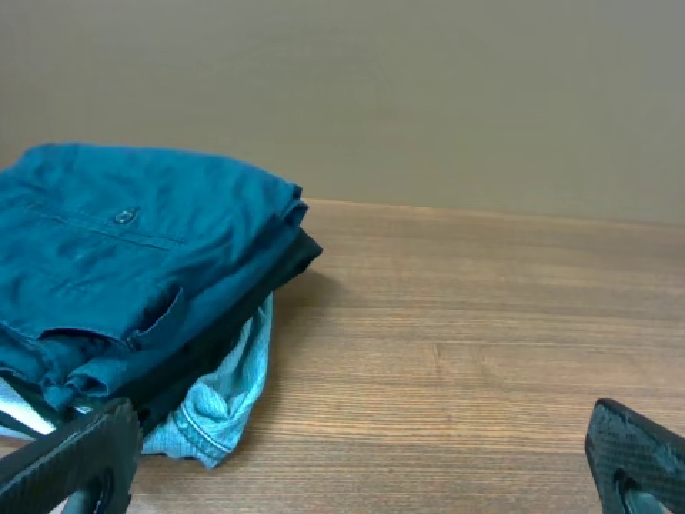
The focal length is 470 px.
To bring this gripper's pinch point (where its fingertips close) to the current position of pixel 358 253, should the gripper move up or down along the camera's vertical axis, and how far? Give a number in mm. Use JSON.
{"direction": "up", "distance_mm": 38}

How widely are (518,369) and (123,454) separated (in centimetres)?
32.6

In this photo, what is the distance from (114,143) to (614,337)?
0.610 meters

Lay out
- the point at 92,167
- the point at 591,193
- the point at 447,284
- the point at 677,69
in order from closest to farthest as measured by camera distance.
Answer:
the point at 92,167
the point at 447,284
the point at 677,69
the point at 591,193

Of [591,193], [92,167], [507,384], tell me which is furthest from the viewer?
[591,193]

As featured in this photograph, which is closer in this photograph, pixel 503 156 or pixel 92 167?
pixel 92 167

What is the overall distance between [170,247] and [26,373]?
106 millimetres

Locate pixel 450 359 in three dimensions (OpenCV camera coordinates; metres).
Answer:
(0.086, 0.081, 0.365)

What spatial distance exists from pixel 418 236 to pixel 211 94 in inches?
11.83

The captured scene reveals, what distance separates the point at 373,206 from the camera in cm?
61.1

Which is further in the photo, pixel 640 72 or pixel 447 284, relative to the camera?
pixel 640 72

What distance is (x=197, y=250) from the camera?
0.294 metres

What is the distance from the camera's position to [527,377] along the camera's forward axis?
1.149ft

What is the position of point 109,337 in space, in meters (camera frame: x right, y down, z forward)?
(-0.115, 0.040, 0.235)

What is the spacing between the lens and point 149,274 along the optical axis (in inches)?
10.64

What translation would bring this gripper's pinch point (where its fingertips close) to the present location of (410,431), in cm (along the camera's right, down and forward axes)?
(4.1, 8.1, 20.7)

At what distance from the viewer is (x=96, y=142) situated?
1.984 ft

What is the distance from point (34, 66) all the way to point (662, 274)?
0.763 m

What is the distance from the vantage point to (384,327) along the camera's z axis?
0.395 metres

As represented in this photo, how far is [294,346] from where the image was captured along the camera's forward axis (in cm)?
36.8

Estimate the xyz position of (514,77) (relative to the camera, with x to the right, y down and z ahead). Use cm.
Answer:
(20.3, -21.1, 53.5)

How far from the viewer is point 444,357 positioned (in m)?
0.365

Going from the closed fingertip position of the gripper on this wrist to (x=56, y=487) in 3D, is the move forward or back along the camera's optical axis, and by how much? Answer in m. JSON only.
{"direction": "back", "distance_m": 0.022}

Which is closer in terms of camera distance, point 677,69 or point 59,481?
point 59,481

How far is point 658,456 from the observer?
7.0cm

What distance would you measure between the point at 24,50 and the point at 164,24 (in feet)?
0.558

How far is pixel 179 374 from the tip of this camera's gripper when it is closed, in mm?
204
